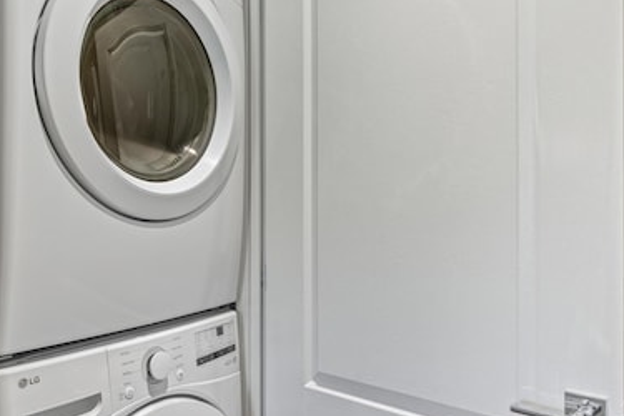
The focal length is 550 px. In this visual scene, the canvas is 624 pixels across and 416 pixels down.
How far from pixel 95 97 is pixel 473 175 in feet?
2.45

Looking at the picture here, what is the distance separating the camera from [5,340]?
37.2 inches

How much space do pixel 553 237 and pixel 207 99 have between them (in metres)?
0.84

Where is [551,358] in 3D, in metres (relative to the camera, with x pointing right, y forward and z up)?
(0.41, 0.93, -0.26)

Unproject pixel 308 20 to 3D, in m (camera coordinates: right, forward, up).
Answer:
(-0.01, 1.30, 0.44)

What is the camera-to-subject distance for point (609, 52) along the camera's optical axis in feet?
2.84

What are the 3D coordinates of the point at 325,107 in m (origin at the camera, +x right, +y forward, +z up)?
(0.03, 1.27, 0.23)

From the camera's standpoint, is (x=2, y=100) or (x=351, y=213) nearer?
(x=2, y=100)

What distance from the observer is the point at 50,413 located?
1.00 meters

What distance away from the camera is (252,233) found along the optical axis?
145 cm

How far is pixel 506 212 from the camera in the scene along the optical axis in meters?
0.99

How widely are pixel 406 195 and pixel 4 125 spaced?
735 mm

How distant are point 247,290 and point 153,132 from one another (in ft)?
1.57

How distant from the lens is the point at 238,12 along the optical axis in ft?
4.51

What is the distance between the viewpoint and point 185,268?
125cm

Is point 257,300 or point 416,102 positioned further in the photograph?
point 257,300

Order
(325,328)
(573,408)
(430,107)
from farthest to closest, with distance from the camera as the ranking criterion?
1. (325,328)
2. (430,107)
3. (573,408)

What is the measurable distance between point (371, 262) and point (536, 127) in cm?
44

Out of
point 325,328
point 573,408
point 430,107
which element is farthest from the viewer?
point 325,328

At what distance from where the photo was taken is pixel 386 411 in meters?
1.17

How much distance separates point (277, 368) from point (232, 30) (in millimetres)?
847

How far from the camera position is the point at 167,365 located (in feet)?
3.88
